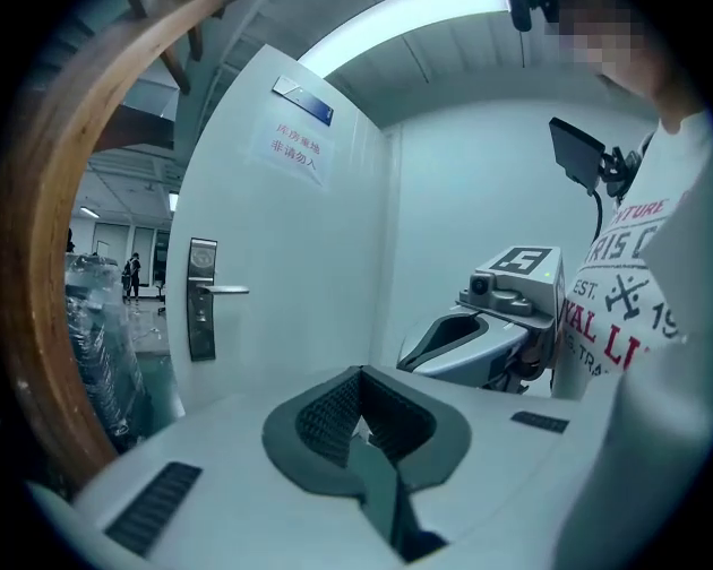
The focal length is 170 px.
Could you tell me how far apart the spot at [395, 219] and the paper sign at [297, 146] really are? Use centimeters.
61.9
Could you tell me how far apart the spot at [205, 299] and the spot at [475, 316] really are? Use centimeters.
57.6
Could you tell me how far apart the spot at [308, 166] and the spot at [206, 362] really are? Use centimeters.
74.9
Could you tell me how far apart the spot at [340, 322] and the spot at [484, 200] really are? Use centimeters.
93.2
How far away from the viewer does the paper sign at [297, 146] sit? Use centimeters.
51.1
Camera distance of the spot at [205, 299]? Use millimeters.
380
